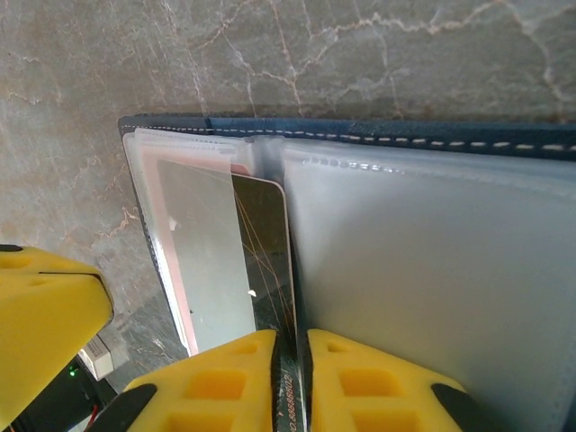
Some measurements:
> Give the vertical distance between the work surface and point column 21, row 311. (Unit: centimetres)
5.5 centimetres
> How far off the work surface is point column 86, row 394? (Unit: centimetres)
1.7 centimetres
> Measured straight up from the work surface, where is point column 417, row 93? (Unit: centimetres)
0.0 centimetres
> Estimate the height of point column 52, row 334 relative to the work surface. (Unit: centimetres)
5.1 centimetres
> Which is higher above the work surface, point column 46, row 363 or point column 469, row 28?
point column 46, row 363
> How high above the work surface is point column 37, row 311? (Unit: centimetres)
5.2 centimetres
